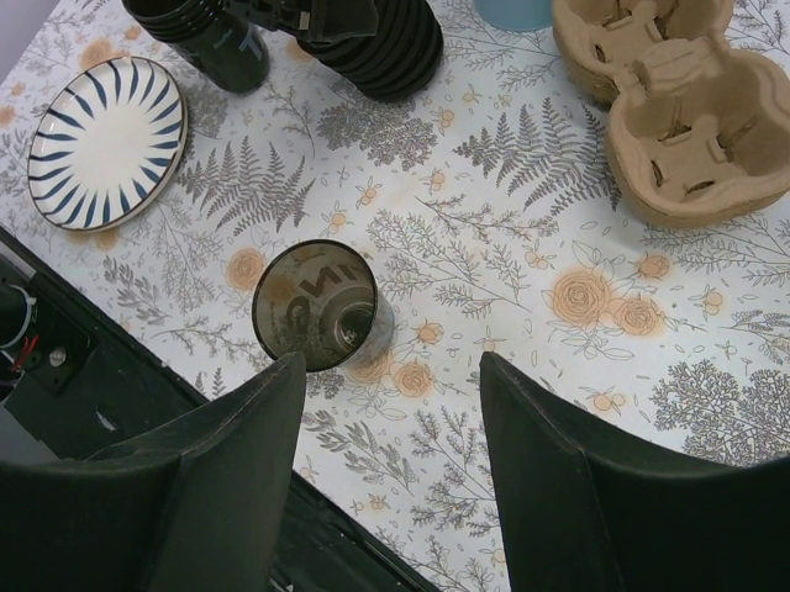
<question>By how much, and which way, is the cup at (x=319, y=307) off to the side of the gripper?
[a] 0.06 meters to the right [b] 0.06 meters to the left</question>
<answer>b</answer>
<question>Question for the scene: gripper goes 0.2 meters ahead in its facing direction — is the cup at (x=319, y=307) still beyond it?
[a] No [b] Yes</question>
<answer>a</answer>
